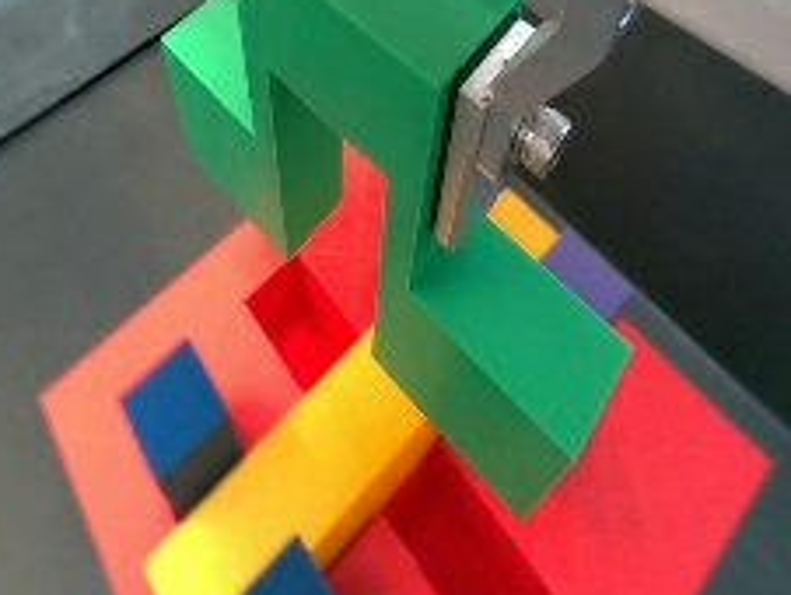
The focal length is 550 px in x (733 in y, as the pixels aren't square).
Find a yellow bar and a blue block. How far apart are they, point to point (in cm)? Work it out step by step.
Yellow bar: at (327, 470), depth ≈ 20.6 cm
Blue block: at (176, 411), depth ≈ 19.4 cm
Gap in the image plane ≈ 5.7 cm
Depth gap = 20.6 − 19.4 = 1.2 cm
Distance = √(gap in the image plane² + depth gap²) = √(5.7² + 1.2²) = 5.8 cm
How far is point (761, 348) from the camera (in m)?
0.28
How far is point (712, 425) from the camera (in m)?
0.23
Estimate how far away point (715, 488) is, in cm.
22.0
